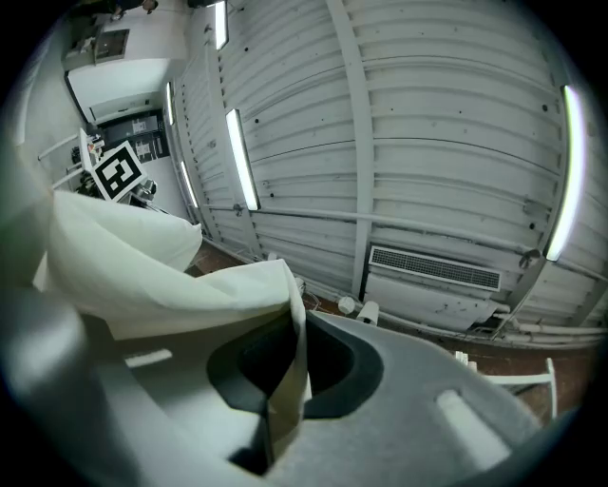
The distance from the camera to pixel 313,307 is 1.69m.
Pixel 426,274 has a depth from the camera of 0.94m.
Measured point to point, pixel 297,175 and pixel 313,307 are 1.60m apart.
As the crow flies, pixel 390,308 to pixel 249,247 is 2.57m.
